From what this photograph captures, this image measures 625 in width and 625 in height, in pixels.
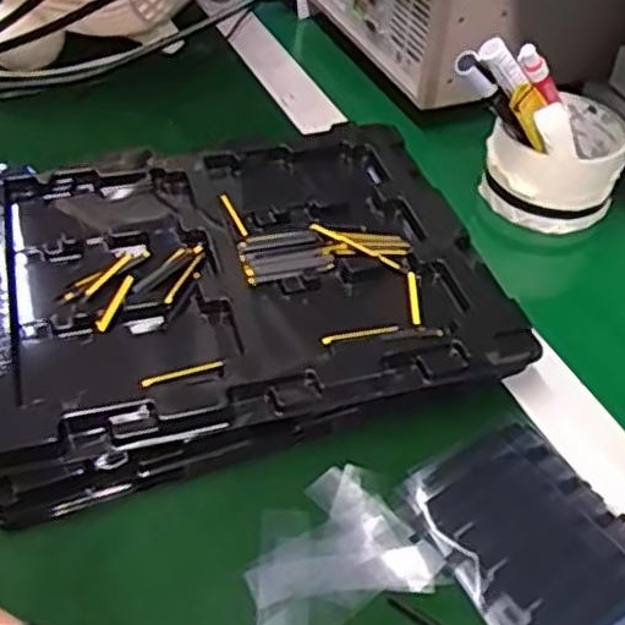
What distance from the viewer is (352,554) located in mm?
356

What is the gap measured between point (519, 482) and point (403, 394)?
0.067m

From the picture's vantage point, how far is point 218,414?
371 mm

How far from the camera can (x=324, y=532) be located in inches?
14.23

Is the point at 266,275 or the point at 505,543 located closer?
the point at 505,543

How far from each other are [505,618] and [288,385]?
13.5 cm

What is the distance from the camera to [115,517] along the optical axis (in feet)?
1.178

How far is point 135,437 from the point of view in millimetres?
360

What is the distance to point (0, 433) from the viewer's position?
347 millimetres

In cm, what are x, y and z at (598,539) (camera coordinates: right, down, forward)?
(12.5, 9.9, 36.1)

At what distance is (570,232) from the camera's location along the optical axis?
1.774ft

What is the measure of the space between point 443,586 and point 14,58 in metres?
0.444

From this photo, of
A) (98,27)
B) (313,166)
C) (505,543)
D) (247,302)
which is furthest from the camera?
(98,27)

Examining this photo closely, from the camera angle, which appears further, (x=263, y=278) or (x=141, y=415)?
(x=263, y=278)

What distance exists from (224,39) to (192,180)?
0.205 meters

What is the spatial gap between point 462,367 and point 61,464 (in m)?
0.190

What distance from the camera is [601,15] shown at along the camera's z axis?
588 mm

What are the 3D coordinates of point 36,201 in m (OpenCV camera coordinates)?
(-0.163, -0.066, 0.480)

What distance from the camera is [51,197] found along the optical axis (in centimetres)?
48.1

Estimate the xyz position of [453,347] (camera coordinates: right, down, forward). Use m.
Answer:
(0.069, 0.017, 0.402)

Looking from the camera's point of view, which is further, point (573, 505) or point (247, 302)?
point (247, 302)

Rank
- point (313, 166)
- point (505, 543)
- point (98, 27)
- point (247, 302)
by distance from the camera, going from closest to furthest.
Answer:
point (505, 543) < point (247, 302) < point (313, 166) < point (98, 27)
